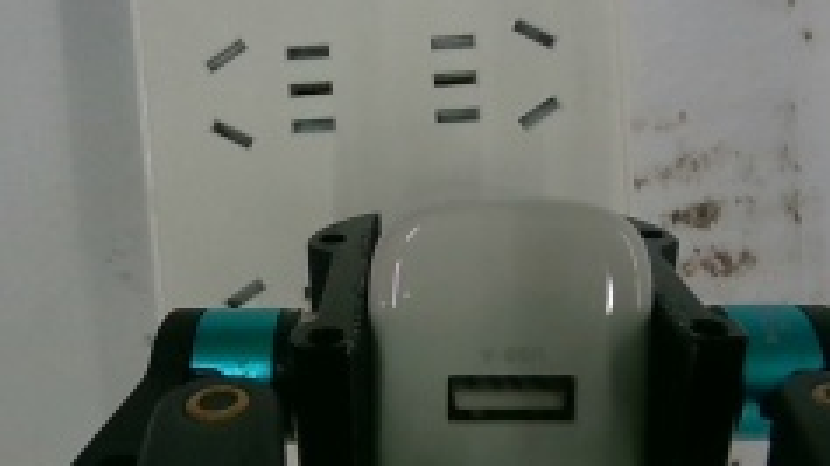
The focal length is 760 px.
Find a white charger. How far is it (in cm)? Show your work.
Position in the image: (513, 282)
Endpoints: (379, 427), (642, 427)
Apparent span = 642 - 379 = 263 px
True span ≈ 2.8 cm
Distance from the camera = focal length · true span / apparent span = 760 · 2.8 / 263 = 8.1 cm
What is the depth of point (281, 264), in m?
0.134
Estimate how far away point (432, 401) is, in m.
0.081
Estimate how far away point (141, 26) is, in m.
0.132
